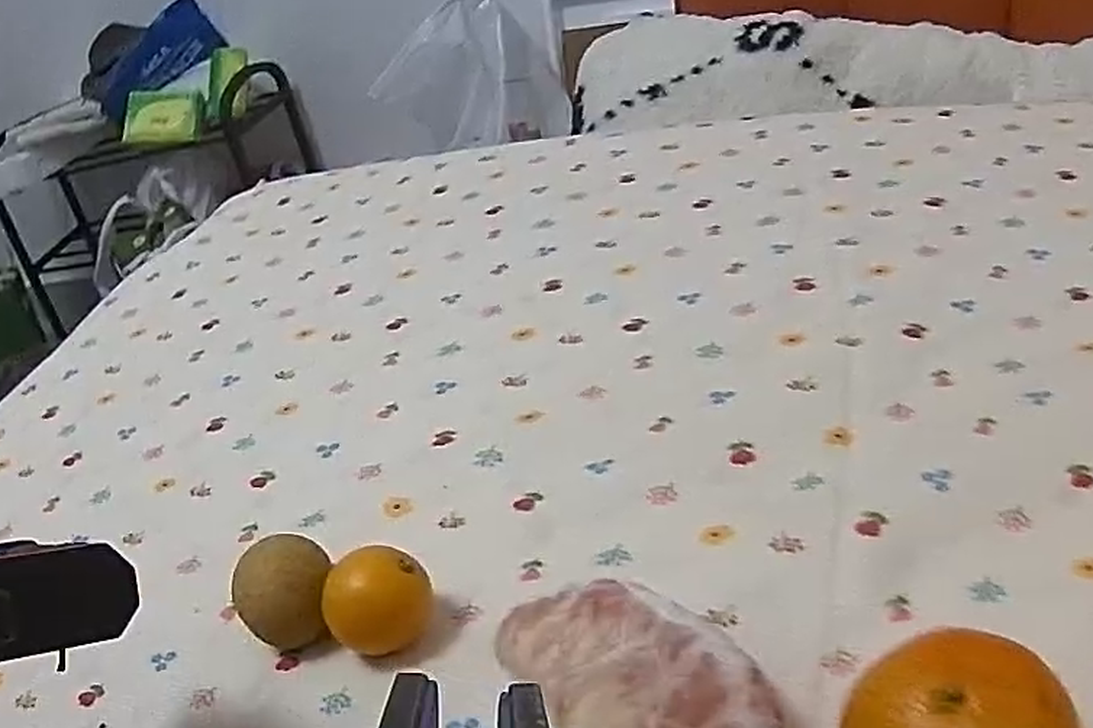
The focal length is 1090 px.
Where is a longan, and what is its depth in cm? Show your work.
Position in the image: (284, 590)
Opposite edges: (281, 534), (281, 653)
Apparent size = 653 - 534 = 119 px
Physical size ~ 2.8 cm
Distance from the camera = focal length * physical size / apparent size = 1090 * 2.8 / 119 = 25.6 cm
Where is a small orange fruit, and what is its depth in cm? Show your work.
Position in the image: (373, 596)
Opposite edges: (321, 602), (434, 602)
Apparent size = 434 - 321 = 113 px
Physical size ~ 2.6 cm
Distance from the camera = focal length * physical size / apparent size = 1090 * 2.6 / 113 = 25.1 cm
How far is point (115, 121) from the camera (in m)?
1.798
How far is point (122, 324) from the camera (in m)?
0.446
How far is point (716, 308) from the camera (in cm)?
33.3
